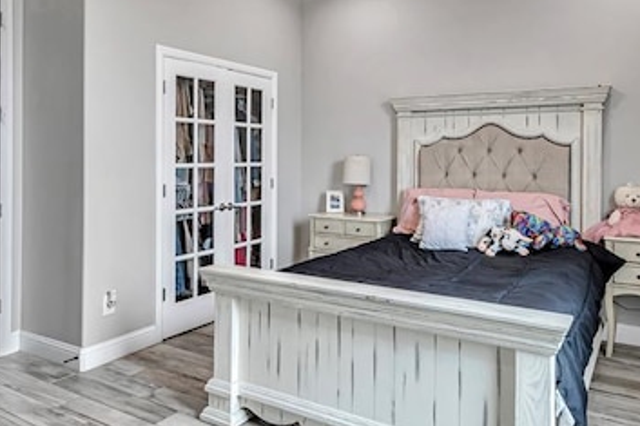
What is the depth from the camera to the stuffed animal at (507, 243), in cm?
328.9
